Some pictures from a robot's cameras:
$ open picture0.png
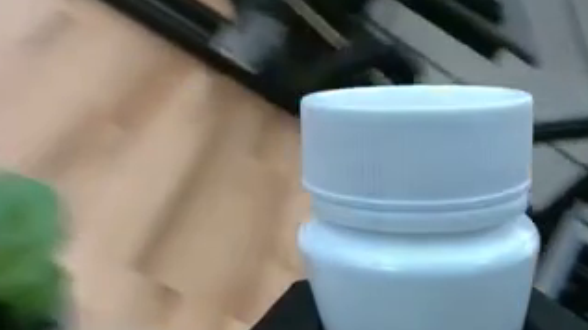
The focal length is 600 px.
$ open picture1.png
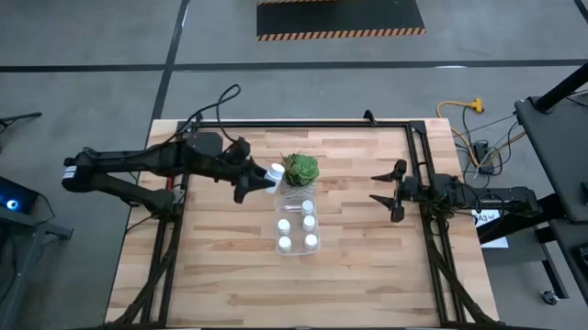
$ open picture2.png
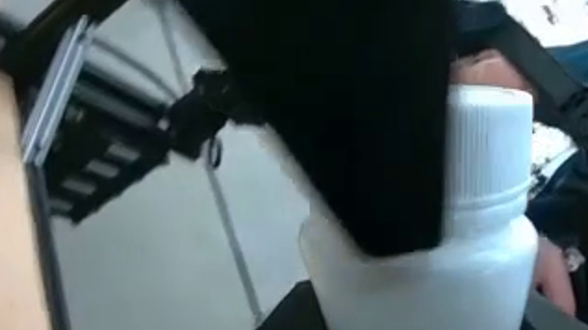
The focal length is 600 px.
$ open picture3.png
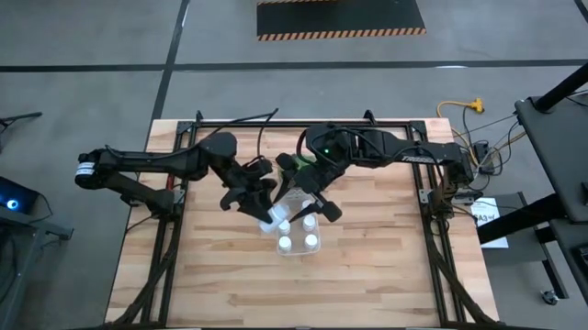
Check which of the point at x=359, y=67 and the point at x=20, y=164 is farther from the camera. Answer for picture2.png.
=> the point at x=20, y=164
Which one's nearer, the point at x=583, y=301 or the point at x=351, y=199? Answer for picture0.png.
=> the point at x=351, y=199
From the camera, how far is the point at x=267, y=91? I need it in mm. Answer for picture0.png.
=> roughly 745 millimeters
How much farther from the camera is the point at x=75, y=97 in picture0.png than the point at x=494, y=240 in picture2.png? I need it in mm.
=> 518 millimeters
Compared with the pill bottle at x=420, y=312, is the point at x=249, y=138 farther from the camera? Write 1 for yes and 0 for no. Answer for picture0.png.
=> 1
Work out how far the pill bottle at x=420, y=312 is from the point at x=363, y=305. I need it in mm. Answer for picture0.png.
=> roughly 8 millimeters
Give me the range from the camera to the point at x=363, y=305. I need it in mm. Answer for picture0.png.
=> roughly 80 millimeters
